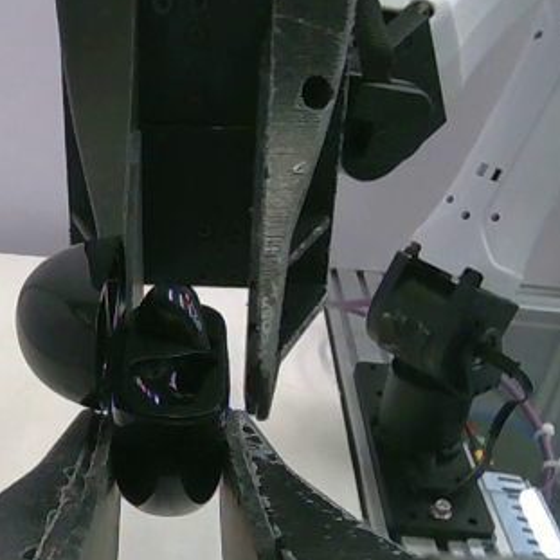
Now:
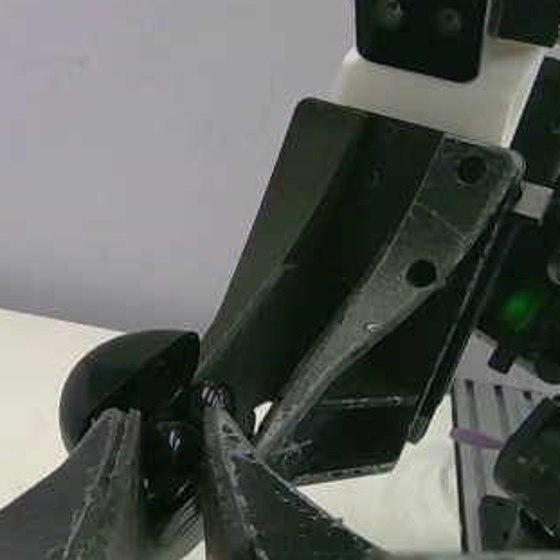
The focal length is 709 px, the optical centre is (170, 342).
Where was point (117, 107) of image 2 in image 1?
out of view
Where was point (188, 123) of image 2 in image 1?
[35, 22]
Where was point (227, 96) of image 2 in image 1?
out of view
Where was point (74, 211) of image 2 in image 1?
out of view
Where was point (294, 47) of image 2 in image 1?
out of view
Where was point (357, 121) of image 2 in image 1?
moved
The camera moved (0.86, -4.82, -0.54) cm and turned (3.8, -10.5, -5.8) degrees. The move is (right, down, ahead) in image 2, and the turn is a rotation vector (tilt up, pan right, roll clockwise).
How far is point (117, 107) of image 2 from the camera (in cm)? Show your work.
Same point in image 1: out of view, so can't triangulate
Estimated depth ≈ 75.9 cm
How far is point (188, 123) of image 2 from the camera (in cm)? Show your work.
Same point in image 1: (35, 22)
Lens distortion: small
Corrected for the turn = (35, 22) rotated by (-3.8, 10.5, 5.8) degrees = (197, 76)
Shift in y = 76 - 123 = -47 px
Pixels from centre = 76 - 342 = -266 px
Depth = (focal length × move down - pixels from centre × move ahead) / shift = (709 × (-4.82) - (-266) × (-0.54)) / (-47) = (-3417.38 - 143.64) / (-47) = -3561.02 / (-47) = 75.8 cm
